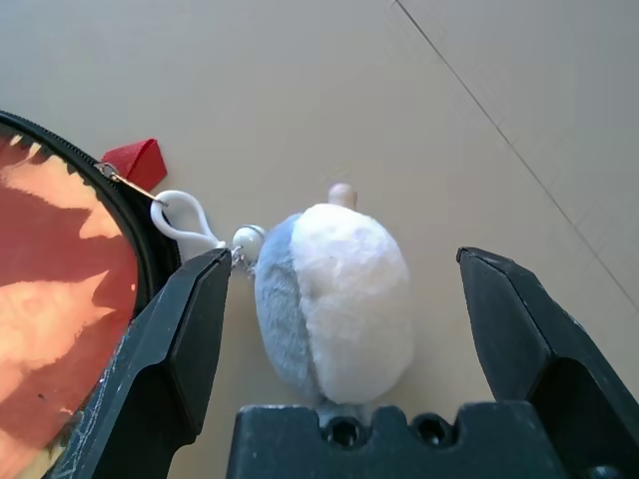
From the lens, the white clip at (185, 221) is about 7.3 inches away.
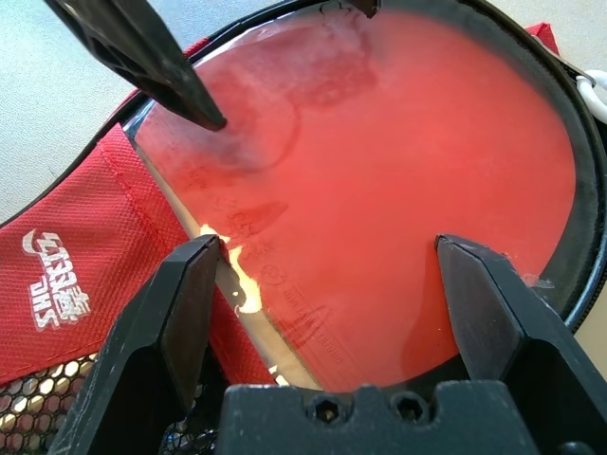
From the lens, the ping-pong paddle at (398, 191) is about 4.7 inches away.
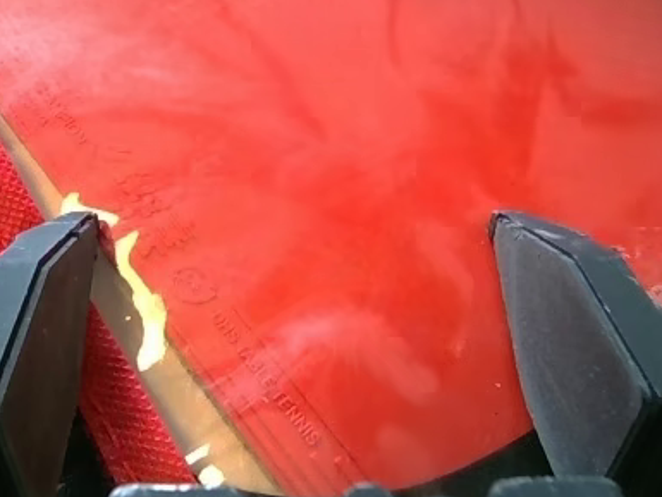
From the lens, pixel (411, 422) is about 4.3 inches away.
